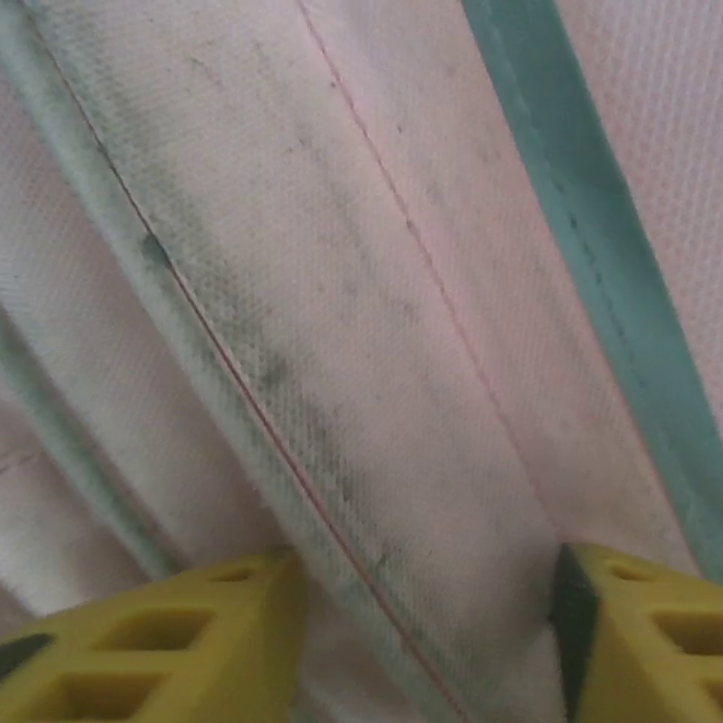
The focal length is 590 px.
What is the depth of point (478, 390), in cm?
9.1
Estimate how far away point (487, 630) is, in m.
0.092
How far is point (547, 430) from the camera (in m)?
0.094
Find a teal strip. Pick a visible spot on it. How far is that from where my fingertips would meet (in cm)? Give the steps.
Where the fingertips would meet: pixel (441, 583), depth ≈ 9.4 cm
Teal strip: pixel (580, 189), depth ≈ 9.1 cm
Forward = object depth - fingertip depth = 9.1 - 9.4 = -0.3 cm
Right of the fingertips ≈ 2.1 cm
Down from the fingertips ≈ -6.2 cm
Total distance = √(forward² + right² + down²) = √((-0.3)² + 2.1² + (-6.2)²) = 6.6 cm
